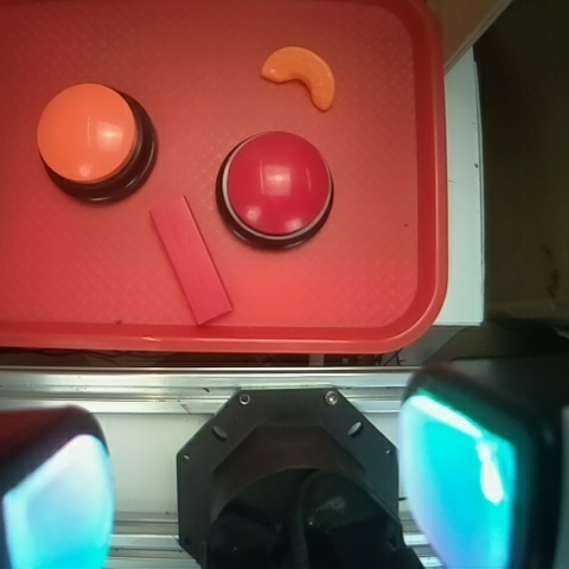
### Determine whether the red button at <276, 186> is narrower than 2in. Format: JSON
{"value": false}

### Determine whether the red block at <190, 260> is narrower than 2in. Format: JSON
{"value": true}

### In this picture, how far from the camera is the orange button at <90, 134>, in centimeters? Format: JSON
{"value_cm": 25.8}

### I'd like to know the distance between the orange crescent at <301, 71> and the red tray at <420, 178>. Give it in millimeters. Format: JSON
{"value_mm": 122}

